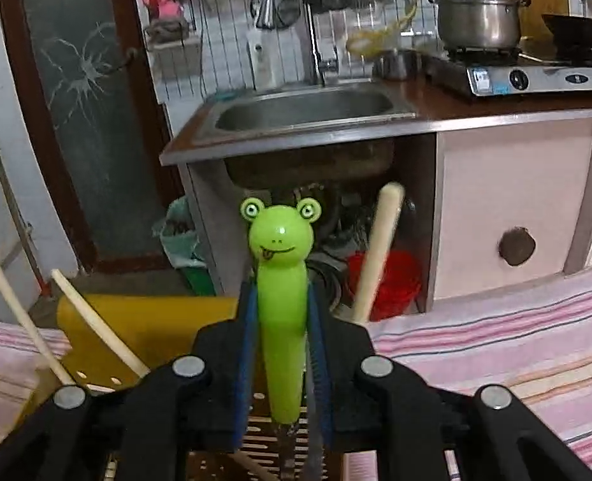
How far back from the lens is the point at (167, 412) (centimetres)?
6.7 centimetres
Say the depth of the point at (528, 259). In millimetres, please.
1076 millimetres
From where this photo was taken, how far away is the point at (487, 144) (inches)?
34.2 inches
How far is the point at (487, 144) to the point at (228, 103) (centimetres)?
75.1 centimetres
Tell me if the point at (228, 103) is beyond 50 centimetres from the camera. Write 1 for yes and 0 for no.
1
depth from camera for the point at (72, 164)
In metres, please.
1.452 metres
